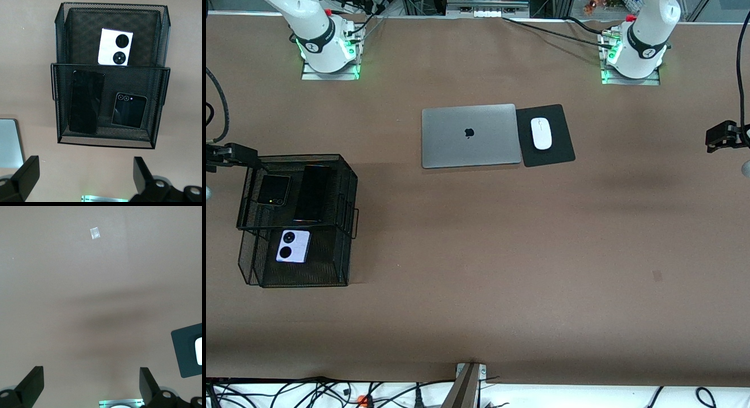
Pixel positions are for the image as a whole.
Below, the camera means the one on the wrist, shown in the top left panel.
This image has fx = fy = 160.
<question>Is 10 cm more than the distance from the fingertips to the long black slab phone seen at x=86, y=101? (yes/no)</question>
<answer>No</answer>
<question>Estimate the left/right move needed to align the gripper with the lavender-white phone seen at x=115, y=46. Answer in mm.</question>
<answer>Right 54 mm</answer>
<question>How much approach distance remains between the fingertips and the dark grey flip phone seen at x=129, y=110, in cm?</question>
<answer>Approx. 22.2 cm</answer>
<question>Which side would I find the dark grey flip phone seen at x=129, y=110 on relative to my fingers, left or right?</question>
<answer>Right</answer>
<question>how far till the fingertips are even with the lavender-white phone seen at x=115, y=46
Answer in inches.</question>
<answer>Approx. 9.8 in</answer>
